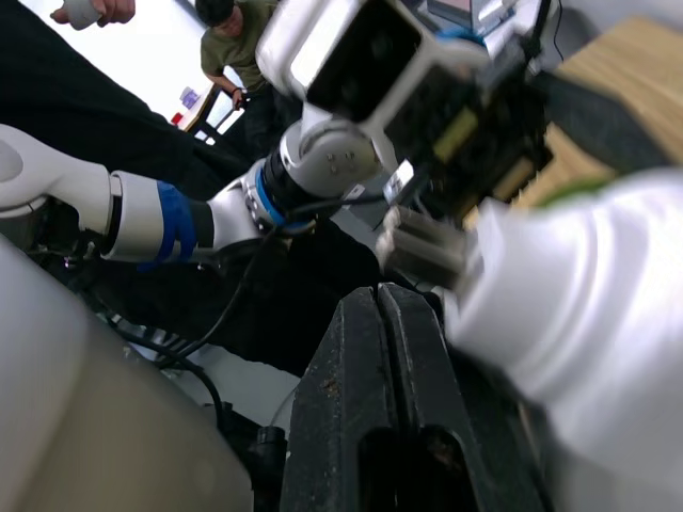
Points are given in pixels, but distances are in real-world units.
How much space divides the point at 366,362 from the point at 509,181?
0.13 meters

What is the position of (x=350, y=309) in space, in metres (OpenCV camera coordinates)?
(0.001, 0.009, 0.075)

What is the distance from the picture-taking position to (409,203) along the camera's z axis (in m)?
0.17

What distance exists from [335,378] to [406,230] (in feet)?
0.10

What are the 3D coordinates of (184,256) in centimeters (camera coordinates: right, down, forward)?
(-12.1, -0.1, 31.8)

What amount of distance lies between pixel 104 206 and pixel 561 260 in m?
0.28

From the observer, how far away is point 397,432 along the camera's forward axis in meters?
0.06

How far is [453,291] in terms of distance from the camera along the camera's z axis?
0.237 feet

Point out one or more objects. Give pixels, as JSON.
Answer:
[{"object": "person", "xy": [231, 48]}]

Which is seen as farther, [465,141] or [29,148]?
[29,148]

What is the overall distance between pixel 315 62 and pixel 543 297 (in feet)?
0.34

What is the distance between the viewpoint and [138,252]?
29.2 centimetres

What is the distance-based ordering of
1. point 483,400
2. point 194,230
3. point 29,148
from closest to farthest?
1. point 483,400
2. point 29,148
3. point 194,230

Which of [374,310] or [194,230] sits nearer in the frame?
[374,310]

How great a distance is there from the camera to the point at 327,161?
0.860 feet

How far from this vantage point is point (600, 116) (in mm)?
118

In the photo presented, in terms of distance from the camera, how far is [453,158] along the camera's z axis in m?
0.16

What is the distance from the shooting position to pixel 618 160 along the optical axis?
0.361ft
